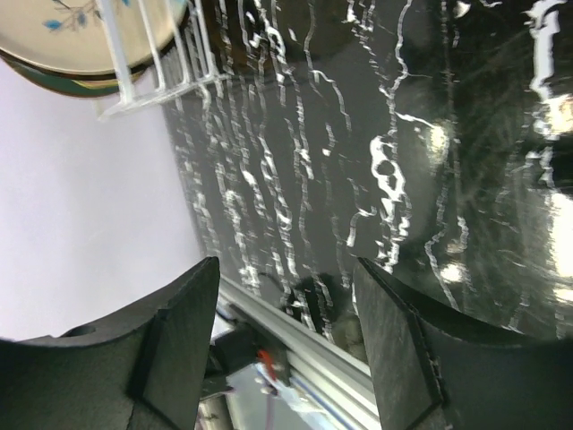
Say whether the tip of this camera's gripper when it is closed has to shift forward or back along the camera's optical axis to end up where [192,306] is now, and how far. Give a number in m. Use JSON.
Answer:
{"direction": "back", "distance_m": 0.043}

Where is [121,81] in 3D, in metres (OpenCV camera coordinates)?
(-0.149, -0.120, 0.306)

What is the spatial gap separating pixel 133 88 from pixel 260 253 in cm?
24.1

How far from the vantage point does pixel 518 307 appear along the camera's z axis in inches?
7.19

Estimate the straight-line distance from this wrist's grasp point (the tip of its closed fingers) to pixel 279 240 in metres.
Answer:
0.249

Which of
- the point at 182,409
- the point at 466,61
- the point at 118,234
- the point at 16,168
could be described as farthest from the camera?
the point at 118,234

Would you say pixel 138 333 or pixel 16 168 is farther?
pixel 16 168

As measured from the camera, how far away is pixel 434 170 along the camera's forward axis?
0.202 metres

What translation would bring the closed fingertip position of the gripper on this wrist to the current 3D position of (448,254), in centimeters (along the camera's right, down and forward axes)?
(9.7, 0.2, 6.2)

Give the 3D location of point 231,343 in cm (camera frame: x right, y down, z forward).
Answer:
(-8.8, 18.8, 52.7)

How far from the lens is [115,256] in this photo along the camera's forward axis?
72.5cm

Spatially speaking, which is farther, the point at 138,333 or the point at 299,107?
the point at 299,107

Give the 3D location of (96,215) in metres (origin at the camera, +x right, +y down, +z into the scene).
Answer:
(-0.388, -0.007, 0.697)

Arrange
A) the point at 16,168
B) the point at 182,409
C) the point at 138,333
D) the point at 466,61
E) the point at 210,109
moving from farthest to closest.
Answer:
1. the point at 16,168
2. the point at 210,109
3. the point at 466,61
4. the point at 182,409
5. the point at 138,333

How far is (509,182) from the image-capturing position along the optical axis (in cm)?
16.8

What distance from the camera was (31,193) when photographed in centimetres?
63.7

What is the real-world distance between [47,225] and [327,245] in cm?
59.7

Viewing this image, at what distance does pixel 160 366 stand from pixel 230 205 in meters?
0.424

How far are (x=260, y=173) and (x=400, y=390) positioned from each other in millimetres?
321

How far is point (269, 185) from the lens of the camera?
0.381 m

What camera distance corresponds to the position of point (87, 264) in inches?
27.52

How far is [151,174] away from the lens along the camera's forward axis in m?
0.742

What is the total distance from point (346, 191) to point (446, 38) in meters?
0.126

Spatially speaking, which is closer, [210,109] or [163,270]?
[210,109]

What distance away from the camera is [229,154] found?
1.471ft

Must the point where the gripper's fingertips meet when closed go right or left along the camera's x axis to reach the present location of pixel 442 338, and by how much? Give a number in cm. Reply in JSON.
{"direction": "right", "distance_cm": 3.1}

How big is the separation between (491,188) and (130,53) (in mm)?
321
